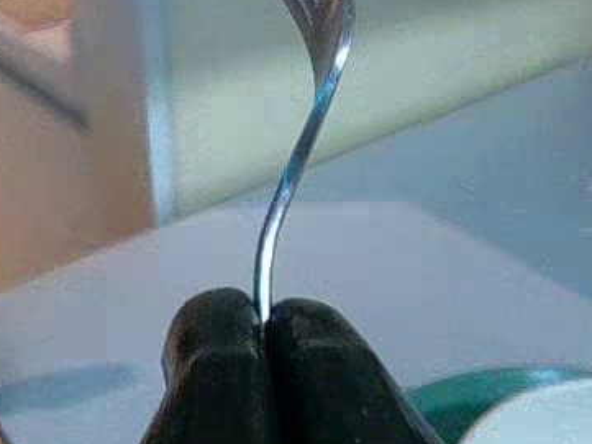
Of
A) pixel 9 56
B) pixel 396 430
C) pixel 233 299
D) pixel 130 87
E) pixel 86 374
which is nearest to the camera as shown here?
pixel 396 430

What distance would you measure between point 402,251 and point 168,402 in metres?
0.35

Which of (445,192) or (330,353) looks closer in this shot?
(330,353)

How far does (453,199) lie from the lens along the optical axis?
18.20 inches

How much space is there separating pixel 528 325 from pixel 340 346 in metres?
0.30

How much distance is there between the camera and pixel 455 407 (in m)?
0.26

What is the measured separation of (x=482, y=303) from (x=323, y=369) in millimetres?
309

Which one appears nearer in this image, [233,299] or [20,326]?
[233,299]

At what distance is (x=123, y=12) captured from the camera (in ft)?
1.27

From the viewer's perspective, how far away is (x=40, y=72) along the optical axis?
51.9 cm

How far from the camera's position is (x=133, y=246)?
0.40 m

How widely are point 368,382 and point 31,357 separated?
0.939 ft

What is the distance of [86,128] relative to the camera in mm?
484

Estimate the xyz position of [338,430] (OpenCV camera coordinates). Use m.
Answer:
(0.004, 0.020, 0.064)

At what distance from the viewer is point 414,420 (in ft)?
0.23

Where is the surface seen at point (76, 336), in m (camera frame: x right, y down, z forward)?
(-0.113, 0.059, 0.330)

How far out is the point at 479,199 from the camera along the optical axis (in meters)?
0.46
